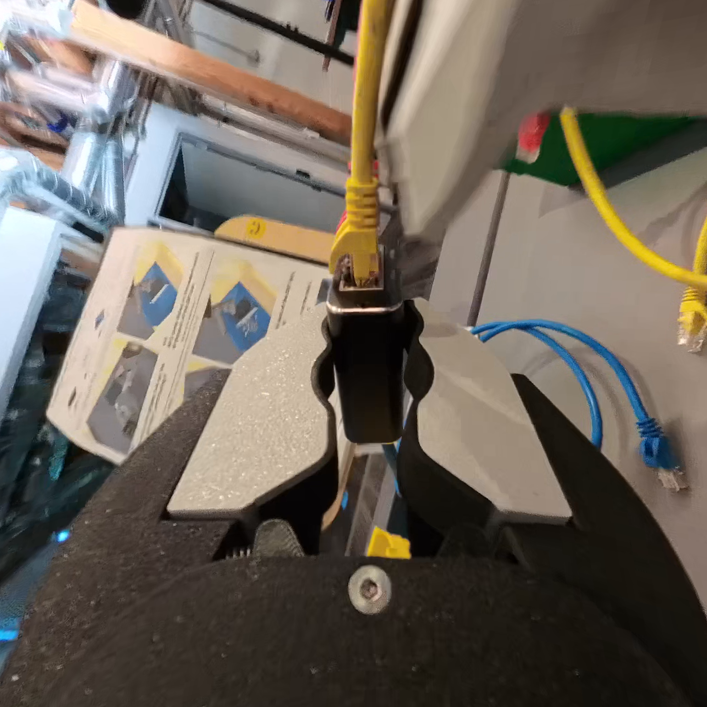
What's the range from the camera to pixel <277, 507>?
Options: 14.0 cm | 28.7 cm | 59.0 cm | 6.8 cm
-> 6.8 cm
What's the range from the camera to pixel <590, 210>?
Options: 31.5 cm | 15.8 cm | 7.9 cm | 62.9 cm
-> 31.5 cm
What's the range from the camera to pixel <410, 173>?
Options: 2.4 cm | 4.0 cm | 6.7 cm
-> 6.7 cm
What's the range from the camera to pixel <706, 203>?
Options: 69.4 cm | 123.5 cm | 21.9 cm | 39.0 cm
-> 21.9 cm
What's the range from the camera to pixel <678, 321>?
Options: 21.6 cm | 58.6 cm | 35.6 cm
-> 21.6 cm
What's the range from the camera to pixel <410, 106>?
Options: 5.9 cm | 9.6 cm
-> 5.9 cm
